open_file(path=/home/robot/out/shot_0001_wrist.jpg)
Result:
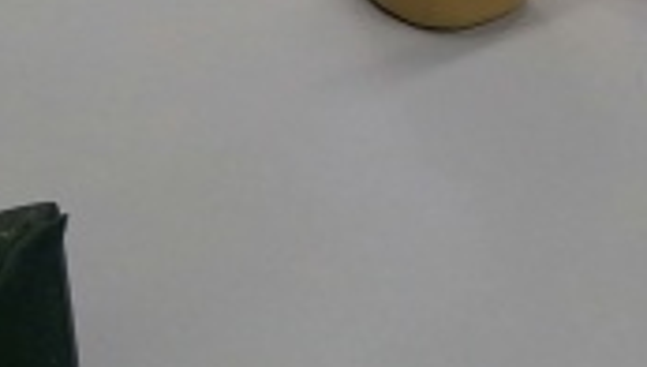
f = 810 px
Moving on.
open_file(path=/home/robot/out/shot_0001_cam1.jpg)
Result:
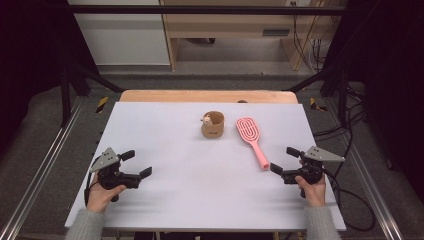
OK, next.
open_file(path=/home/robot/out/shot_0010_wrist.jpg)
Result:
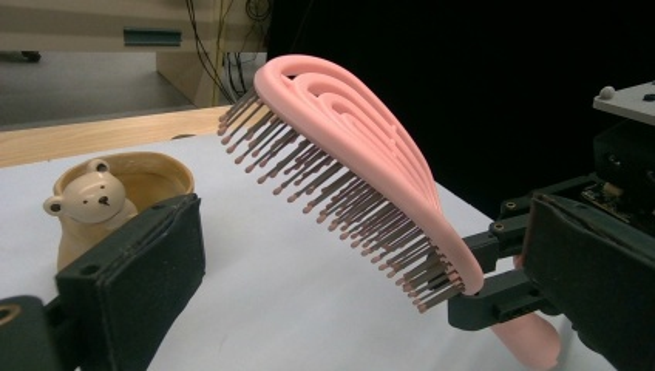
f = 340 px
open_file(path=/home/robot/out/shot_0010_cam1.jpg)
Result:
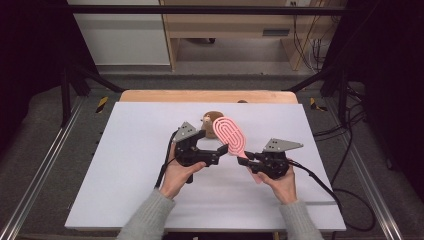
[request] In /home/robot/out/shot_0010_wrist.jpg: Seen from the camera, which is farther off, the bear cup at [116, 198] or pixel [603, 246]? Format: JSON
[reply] {"estimate": "bear cup at [116, 198]"}
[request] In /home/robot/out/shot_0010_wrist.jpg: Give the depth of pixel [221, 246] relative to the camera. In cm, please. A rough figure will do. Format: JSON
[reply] {"estimate_cm": 29}
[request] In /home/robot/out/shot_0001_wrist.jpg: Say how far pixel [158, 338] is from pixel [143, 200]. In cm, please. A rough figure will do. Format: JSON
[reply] {"estimate_cm": 5}
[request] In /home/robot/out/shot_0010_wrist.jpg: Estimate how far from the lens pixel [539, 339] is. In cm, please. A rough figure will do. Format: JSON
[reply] {"estimate_cm": 18}
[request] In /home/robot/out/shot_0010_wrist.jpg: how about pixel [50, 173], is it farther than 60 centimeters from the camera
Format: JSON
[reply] {"estimate": false}
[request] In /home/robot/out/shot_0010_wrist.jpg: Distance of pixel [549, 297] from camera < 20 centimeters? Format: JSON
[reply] {"estimate": true}
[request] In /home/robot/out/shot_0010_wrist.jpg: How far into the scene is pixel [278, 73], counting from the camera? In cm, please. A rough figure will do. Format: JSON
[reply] {"estimate_cm": 10}
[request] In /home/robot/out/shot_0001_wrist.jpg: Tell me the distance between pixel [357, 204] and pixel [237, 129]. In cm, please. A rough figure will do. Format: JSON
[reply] {"estimate_cm": 5}
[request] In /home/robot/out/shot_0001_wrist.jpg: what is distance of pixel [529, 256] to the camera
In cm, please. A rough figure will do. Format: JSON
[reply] {"estimate_cm": 24}
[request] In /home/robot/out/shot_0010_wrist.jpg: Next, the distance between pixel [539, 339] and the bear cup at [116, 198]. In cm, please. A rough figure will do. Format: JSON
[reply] {"estimate_cm": 24}
